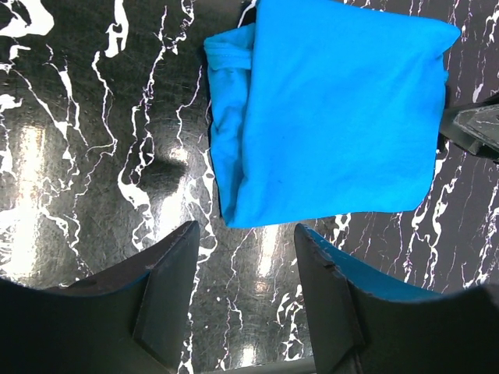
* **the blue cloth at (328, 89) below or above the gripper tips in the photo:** above
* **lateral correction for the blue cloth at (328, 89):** right: 2.8 in
